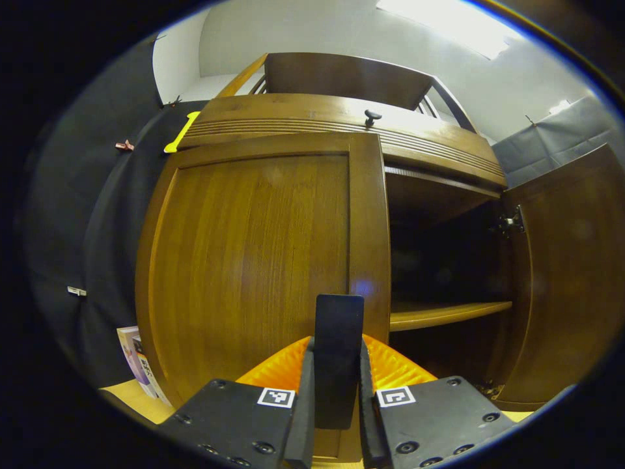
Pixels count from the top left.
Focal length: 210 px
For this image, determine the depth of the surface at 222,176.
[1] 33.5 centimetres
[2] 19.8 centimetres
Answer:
[2] 19.8 centimetres
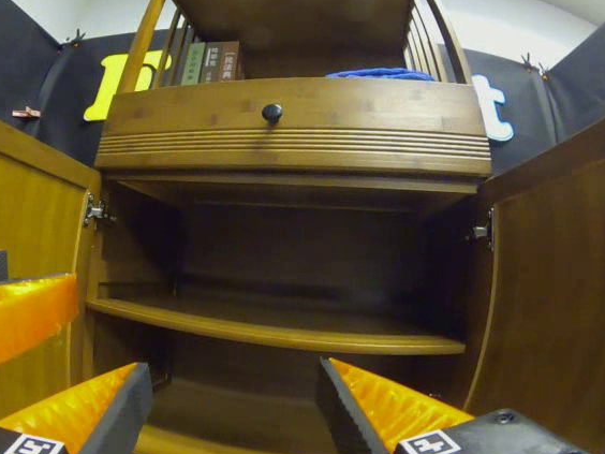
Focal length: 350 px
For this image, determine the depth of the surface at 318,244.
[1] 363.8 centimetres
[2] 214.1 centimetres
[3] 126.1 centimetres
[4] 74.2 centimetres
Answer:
[4] 74.2 centimetres
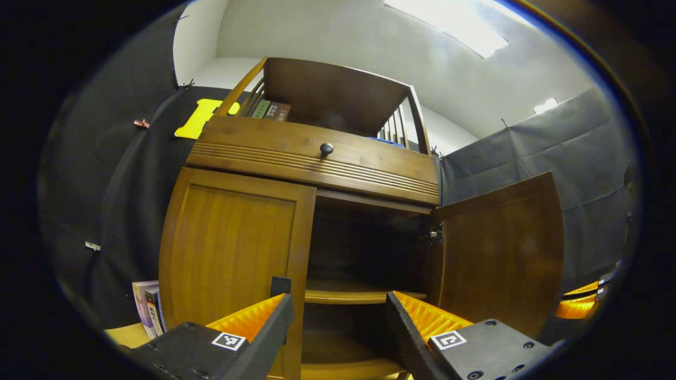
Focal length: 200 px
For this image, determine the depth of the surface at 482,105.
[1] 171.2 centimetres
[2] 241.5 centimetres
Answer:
[1] 171.2 centimetres
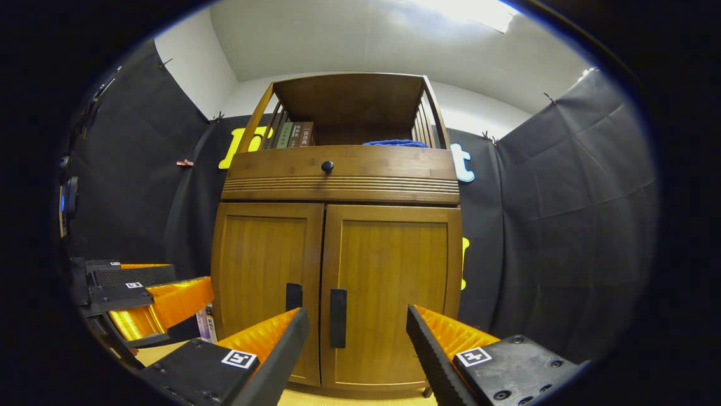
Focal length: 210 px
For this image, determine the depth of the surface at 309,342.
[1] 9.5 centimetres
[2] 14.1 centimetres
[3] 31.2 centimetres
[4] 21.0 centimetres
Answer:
[3] 31.2 centimetres
